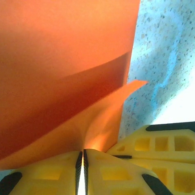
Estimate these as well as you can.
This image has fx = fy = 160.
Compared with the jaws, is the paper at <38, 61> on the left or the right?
Left.
